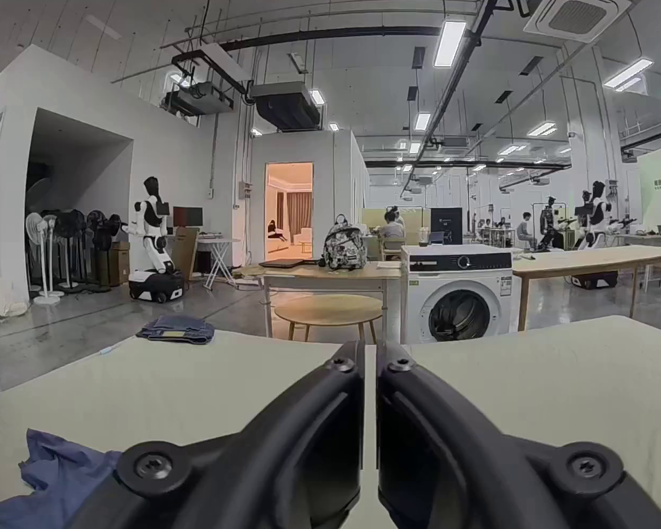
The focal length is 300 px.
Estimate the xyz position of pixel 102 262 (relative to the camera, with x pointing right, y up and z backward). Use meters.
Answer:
(-3.507, -0.128, -3.894)

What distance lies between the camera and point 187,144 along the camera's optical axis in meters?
5.505

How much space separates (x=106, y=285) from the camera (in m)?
3.899

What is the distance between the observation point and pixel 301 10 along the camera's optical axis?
449.0cm

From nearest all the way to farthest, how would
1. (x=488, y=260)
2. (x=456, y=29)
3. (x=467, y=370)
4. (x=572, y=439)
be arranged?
(x=572, y=439)
(x=467, y=370)
(x=488, y=260)
(x=456, y=29)

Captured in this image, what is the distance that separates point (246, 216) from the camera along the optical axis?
668.2cm

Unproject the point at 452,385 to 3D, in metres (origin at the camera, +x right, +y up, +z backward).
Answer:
(0.322, -0.344, -0.759)

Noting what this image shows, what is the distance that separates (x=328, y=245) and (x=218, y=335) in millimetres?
937

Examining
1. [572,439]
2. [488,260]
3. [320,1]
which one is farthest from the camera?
[320,1]

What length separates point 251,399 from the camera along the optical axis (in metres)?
0.720

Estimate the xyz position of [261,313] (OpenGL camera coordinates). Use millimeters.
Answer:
(-782, -571, -3405)

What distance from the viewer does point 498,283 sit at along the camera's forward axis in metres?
1.469

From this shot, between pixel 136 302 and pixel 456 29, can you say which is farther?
pixel 136 302

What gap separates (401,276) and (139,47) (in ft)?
26.495

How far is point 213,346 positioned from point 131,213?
4464 mm

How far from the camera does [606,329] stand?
33.56 inches

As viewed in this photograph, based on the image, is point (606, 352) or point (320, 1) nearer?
point (606, 352)

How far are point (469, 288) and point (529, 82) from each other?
8508mm

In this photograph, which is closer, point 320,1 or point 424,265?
point 424,265

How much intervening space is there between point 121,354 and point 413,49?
25.522 feet

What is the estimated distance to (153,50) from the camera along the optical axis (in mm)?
5423

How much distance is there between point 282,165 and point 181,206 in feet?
8.137

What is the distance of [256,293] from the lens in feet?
14.593
